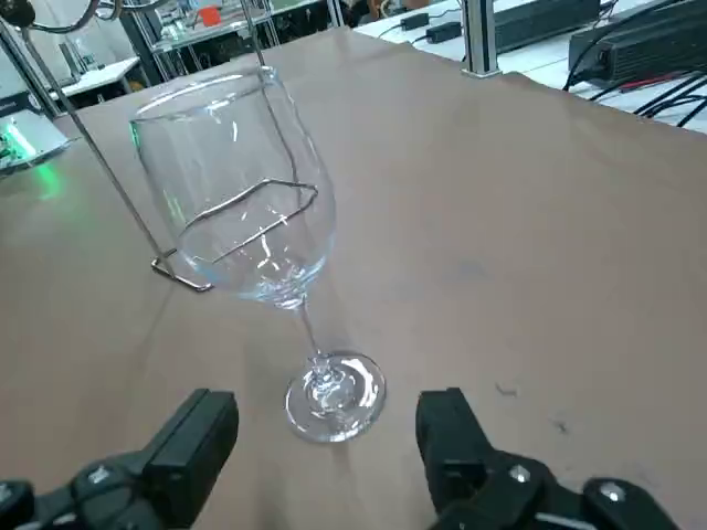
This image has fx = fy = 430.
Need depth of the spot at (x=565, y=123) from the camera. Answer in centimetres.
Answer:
Approx. 52.9 cm
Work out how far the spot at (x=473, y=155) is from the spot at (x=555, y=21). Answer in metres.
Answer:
Approx. 0.566 m
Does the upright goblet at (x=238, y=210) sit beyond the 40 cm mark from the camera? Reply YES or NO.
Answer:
NO
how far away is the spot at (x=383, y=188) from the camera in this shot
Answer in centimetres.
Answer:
Approx. 51.0 cm
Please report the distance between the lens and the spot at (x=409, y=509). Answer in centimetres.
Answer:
Approx. 21.6 cm
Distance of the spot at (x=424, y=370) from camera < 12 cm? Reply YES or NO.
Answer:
NO
